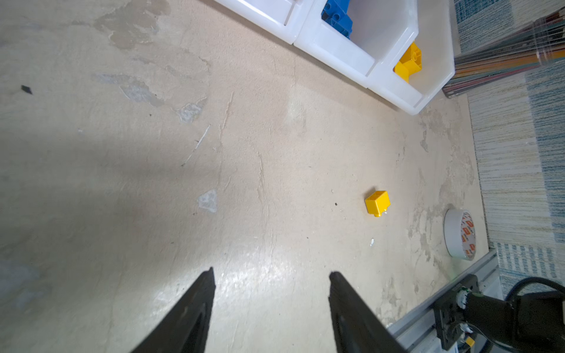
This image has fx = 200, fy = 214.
Tell me the distance from the viewpoint to the point at column 377, row 152. 11.7 inches.
If you measured straight from the point at column 498, row 256 to the point at column 322, row 279 with a ruler, what would you get? 26.4 inches.
Using depth, how far is the point at column 219, row 228 from the point at column 382, row 93? 10.1 inches.
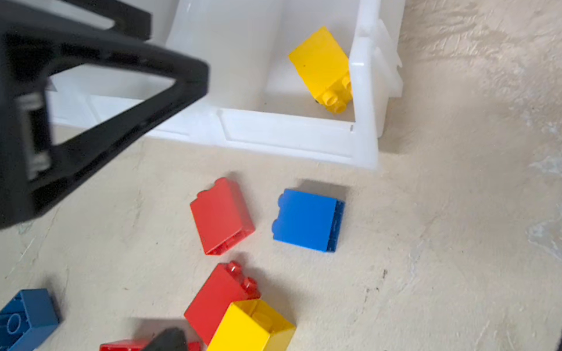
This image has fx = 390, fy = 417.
Tell me the distance from the viewpoint to the point at column 240, row 60. 10.9 inches.
If you measured straight from the point at column 250, row 65 to the point at column 347, row 242 with a ruler, what would you get? 5.3 inches.
Using depth, how far is the point at column 240, row 60 from the point at column 341, row 180? 4.1 inches.
